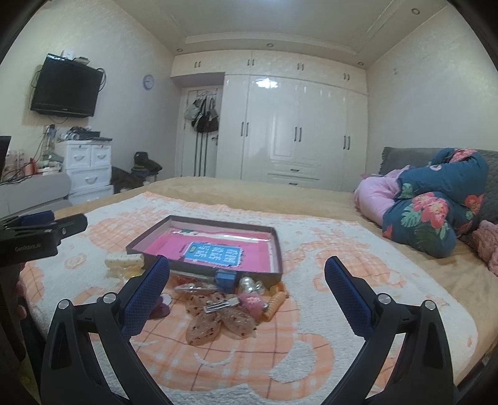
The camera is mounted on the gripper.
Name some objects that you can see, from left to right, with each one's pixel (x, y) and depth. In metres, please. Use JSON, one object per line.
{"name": "gray rectangular tray", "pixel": [140, 244], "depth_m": 0.369}
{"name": "round wall clock", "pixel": [148, 80], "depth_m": 2.079}
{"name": "blue small box", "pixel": [225, 280], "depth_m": 0.280}
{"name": "white wardrobe", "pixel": [292, 119], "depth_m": 2.602}

